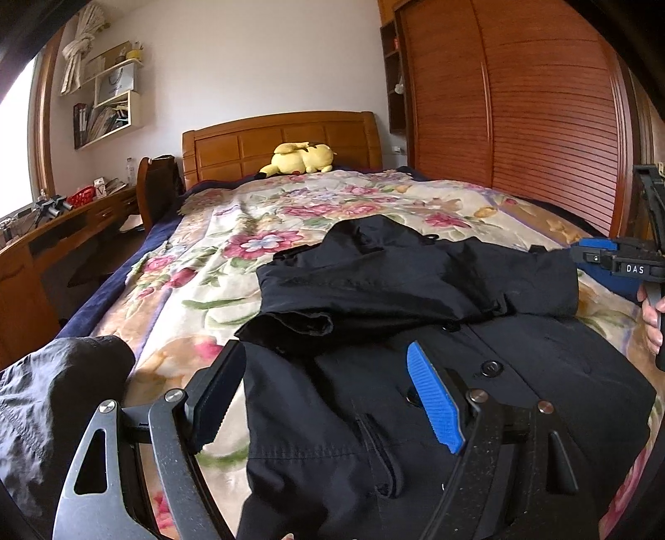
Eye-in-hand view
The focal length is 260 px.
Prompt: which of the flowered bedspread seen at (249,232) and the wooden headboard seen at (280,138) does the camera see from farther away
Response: wooden headboard

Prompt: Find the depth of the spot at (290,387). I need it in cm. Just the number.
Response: 23.0

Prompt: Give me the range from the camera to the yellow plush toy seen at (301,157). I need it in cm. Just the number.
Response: 141.9

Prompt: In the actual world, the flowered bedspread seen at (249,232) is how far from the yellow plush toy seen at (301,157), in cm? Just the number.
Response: 93.0

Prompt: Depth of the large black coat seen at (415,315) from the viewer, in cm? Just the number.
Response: 28.8

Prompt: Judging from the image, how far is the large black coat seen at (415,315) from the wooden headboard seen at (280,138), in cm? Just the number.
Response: 167.0

